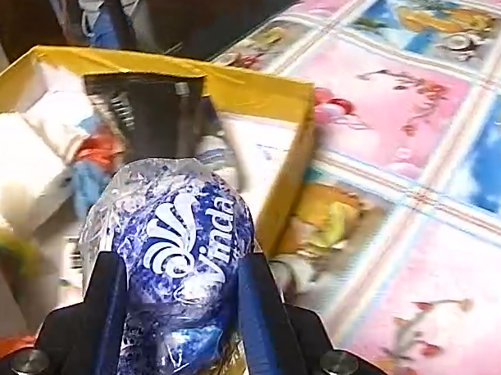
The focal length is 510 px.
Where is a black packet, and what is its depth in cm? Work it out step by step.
Pixel: (149, 110)
Edge pixels: (101, 117), (202, 117)
Apparent size = 202 − 101 = 101 px
Real size ≈ 5.7 cm
Depth = focal length × real size / apparent size = 510 × 5.7 / 101 = 28.8 cm
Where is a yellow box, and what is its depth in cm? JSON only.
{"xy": [240, 92], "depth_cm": 33.6}
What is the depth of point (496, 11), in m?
0.427
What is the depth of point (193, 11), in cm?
178.0
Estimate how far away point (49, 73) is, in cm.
40.8
